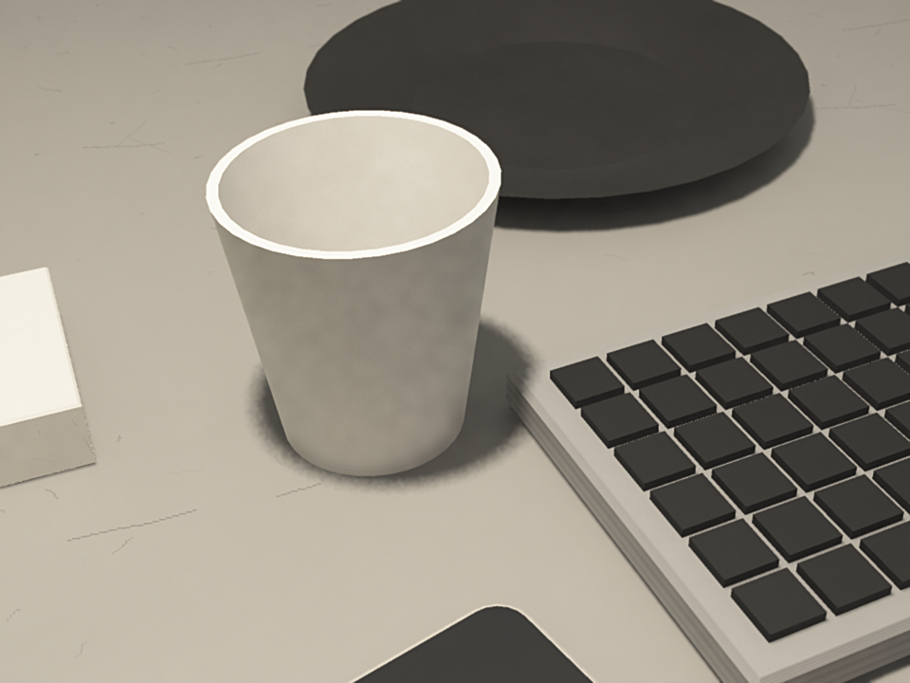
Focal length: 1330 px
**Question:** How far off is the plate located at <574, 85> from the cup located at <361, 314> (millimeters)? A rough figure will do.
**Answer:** Roughly 266 mm.

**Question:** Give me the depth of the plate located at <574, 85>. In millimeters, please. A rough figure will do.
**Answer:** Roughly 570 mm.

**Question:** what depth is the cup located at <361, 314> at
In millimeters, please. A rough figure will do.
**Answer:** Roughly 336 mm.

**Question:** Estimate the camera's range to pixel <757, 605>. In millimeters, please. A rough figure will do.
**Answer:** Roughly 315 mm.

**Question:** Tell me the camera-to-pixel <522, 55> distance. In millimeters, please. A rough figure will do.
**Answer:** Roughly 596 mm.

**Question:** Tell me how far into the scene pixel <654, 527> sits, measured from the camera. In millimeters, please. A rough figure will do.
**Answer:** Roughly 341 mm.

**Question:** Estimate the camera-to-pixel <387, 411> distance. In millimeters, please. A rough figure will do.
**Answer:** Roughly 363 mm.

